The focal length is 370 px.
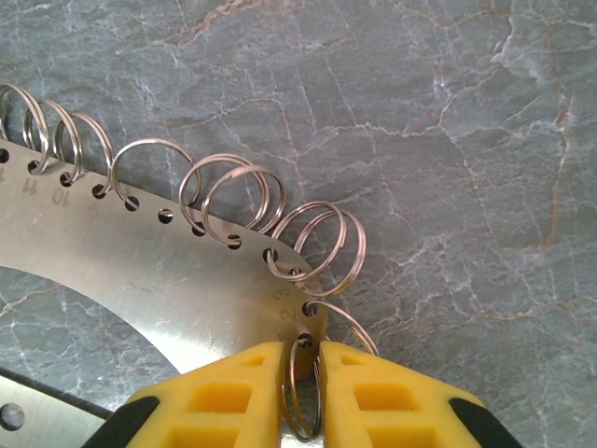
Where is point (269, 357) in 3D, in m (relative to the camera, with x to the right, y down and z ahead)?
(-0.007, 0.030, 0.080)

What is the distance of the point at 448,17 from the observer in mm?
98

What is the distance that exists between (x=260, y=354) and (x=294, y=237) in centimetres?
3.2

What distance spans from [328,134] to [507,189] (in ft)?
0.165

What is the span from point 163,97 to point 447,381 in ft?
0.364

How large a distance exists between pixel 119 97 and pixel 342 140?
65 mm

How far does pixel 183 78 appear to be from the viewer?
102 mm

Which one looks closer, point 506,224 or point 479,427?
point 479,427

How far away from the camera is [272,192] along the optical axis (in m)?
0.101

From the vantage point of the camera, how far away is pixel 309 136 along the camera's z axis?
0.329ft

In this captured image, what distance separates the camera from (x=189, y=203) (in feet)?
0.334

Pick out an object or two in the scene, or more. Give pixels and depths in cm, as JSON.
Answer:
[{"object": "flat steel plate", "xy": [140, 280], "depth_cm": 10.1}]

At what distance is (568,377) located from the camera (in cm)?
9.6

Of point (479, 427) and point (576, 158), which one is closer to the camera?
point (479, 427)

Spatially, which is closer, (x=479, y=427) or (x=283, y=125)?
(x=479, y=427)

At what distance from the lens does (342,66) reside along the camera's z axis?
10.0 cm

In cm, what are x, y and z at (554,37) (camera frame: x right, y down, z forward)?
(6.8, -4.9, 9.7)

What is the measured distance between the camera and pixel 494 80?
98mm
